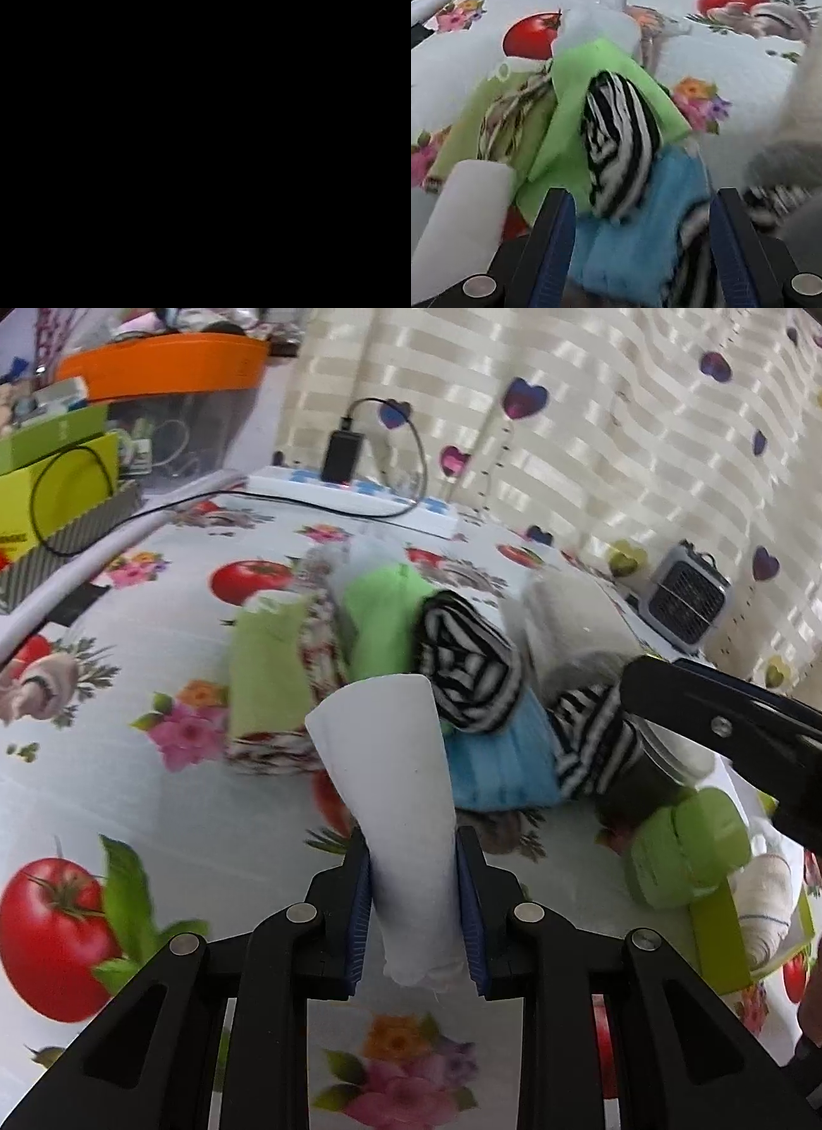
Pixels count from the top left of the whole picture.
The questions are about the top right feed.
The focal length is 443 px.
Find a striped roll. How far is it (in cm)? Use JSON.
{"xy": [616, 141], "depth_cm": 20.2}
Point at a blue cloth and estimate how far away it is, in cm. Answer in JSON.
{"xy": [634, 241], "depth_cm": 19.6}
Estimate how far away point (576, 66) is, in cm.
25.3
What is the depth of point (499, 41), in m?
0.357
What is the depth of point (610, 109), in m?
0.213
